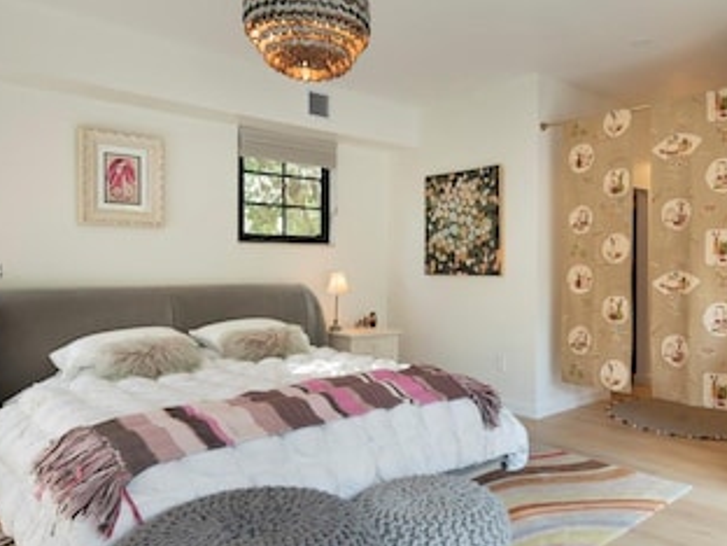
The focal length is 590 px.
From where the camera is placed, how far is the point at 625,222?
394cm

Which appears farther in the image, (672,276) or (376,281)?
(376,281)

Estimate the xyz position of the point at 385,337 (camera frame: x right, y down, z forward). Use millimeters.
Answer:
(221, 521, 4836)

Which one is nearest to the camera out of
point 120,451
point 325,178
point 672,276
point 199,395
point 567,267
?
point 120,451

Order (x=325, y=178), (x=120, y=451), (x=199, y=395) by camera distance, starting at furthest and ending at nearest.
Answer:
1. (x=325, y=178)
2. (x=199, y=395)
3. (x=120, y=451)

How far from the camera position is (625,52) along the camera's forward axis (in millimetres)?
3699

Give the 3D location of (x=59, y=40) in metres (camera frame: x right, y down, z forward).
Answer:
(-1.66, -1.30, 3.63)

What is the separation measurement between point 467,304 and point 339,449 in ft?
8.31

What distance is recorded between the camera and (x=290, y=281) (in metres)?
4.96

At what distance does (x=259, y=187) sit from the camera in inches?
191

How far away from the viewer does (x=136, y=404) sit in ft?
8.86

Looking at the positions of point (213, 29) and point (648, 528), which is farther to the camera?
point (213, 29)

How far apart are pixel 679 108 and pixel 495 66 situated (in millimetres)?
1281

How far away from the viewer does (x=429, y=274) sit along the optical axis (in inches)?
200

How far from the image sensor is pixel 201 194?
4.55 meters

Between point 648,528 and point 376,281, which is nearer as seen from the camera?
point 648,528

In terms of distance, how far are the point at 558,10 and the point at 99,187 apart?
10.1ft

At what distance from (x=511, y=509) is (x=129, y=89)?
326 cm

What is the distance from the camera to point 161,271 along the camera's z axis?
14.5 ft

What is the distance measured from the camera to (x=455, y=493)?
7.26ft

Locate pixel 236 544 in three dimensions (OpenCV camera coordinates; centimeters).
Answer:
(-32, 73, 166)

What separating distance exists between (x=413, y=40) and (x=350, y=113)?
120 centimetres

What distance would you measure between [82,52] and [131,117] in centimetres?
61
